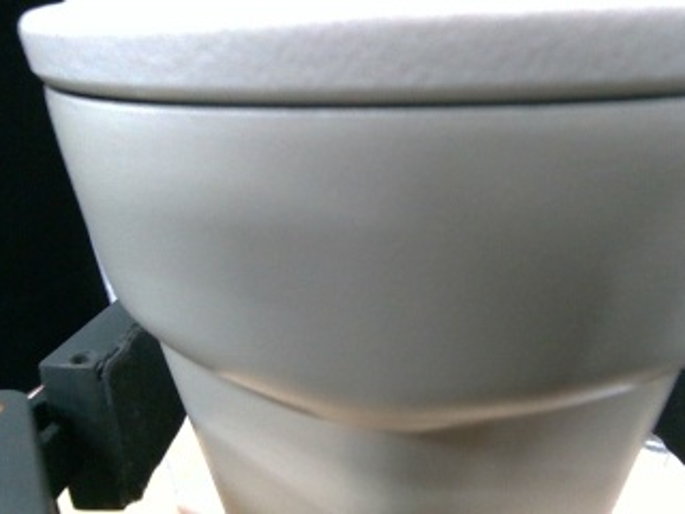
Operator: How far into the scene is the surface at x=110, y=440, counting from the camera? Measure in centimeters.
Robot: ~7.4 cm
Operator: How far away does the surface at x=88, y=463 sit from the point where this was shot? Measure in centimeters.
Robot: ~7.6 cm
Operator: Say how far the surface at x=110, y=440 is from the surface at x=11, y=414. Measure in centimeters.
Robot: ~1.4 cm
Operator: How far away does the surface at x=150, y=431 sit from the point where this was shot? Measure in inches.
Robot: ~3.2 in
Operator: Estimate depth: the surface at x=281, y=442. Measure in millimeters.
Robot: ~62 mm
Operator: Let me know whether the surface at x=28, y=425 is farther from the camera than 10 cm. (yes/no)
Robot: no
